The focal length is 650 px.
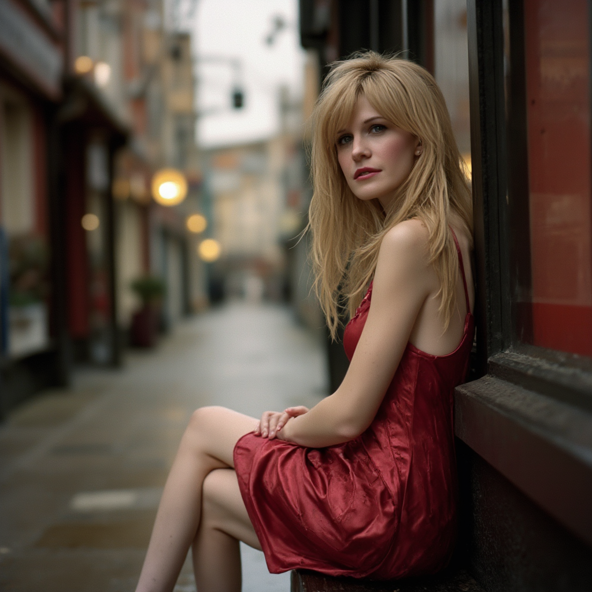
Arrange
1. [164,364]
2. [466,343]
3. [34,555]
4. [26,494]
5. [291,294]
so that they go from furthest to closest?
1. [291,294]
2. [164,364]
3. [26,494]
4. [34,555]
5. [466,343]

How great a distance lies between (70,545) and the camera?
9.90 ft

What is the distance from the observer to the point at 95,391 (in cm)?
757

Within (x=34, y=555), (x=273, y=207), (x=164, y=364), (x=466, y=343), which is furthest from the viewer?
(x=273, y=207)

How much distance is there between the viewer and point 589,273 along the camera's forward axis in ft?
4.36

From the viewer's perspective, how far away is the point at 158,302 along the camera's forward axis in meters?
13.4

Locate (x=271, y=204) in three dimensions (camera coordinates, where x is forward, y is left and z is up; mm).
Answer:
(59438, 2256, 8361)

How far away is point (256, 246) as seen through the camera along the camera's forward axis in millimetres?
62188

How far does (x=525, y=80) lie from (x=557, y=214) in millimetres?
376

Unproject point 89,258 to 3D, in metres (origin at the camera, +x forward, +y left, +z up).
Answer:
(10.49, 3.35, 0.61)

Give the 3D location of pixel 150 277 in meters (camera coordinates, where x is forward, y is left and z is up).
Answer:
(13.20, 2.97, 0.37)

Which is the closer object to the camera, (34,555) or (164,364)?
(34,555)

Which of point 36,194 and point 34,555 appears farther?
point 36,194

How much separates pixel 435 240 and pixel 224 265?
196 feet

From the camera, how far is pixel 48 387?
7531mm

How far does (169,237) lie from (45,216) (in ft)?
48.0

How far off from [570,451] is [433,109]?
107cm

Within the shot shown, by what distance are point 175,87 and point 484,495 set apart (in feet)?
82.5

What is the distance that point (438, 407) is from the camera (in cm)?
175

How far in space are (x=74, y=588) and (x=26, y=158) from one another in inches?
242

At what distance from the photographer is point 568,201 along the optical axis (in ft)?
4.69

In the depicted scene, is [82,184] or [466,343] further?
[82,184]

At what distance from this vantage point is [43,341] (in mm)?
7504
